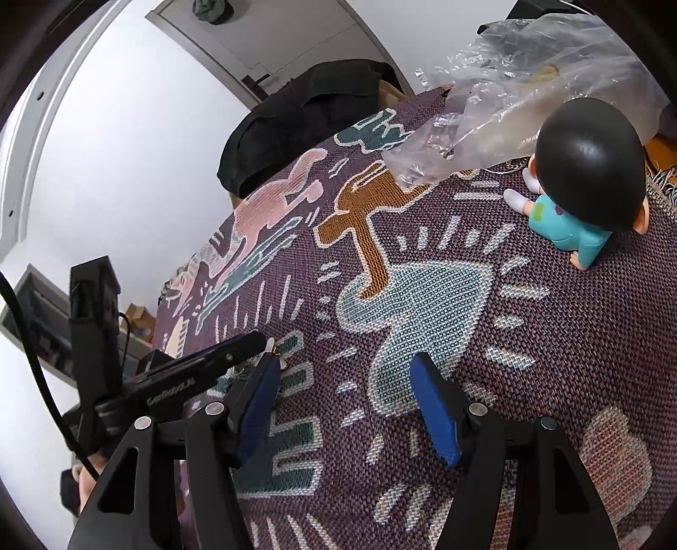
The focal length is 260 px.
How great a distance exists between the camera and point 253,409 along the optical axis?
0.08 meters

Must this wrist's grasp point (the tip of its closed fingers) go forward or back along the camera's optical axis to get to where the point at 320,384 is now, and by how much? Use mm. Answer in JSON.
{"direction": "forward", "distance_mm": 43}

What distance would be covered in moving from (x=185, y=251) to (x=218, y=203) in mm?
509

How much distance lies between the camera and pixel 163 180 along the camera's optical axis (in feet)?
4.44

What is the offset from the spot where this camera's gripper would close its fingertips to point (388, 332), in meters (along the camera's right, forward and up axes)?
(0.028, 0.033, 0.010)

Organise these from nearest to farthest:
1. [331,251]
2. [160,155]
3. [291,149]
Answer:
[331,251], [291,149], [160,155]

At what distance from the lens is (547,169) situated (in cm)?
7.9

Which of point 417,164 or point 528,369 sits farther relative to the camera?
point 417,164

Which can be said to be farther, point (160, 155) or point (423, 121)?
point (160, 155)

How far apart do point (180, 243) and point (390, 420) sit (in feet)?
6.83

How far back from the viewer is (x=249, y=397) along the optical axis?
0.273ft

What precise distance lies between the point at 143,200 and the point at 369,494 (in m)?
2.08

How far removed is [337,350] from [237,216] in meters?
0.36

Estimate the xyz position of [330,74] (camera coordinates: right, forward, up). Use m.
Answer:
(-0.028, 0.436, 0.488)

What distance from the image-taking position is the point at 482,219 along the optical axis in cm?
16.2

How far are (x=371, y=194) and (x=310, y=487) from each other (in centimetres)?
26.0

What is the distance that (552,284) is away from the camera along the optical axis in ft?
0.36

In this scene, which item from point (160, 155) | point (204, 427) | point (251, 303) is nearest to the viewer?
point (204, 427)

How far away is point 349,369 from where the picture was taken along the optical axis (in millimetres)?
165

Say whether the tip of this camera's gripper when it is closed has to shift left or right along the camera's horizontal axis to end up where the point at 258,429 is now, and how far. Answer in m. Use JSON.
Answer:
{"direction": "left", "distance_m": 0.030}

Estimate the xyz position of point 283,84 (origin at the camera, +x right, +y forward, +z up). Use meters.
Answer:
(-0.341, 1.133, 1.197)

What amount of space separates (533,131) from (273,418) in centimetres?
26.9

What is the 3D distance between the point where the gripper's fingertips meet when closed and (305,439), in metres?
0.07

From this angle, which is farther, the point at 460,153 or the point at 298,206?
the point at 298,206

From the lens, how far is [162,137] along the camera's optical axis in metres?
1.15

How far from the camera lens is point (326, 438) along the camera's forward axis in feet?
0.48

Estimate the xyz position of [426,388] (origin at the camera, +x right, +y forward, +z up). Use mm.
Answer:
(34, 97, -39)
